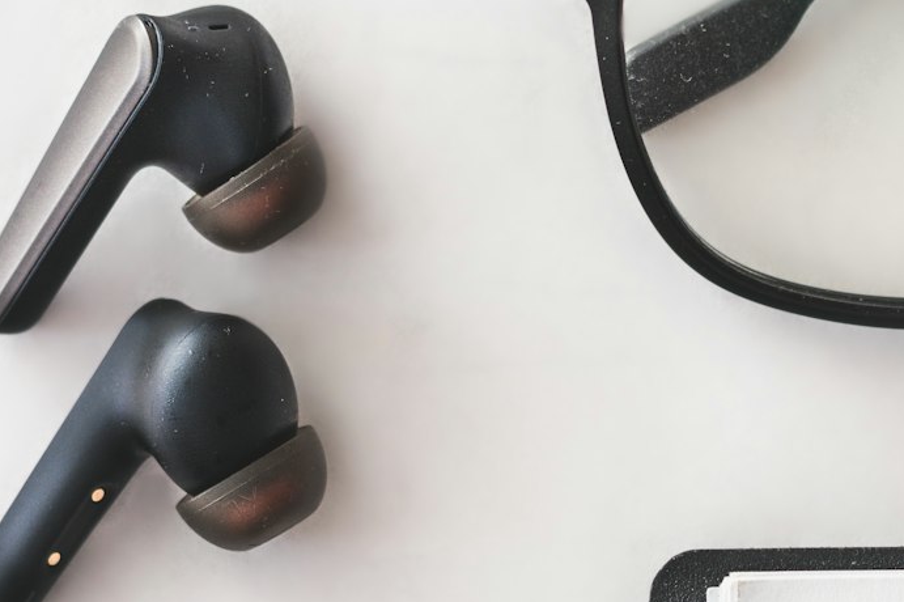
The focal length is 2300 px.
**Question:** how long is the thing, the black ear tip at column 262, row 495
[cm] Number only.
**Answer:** 1.3

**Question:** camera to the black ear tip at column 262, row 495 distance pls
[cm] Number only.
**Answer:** 20.2

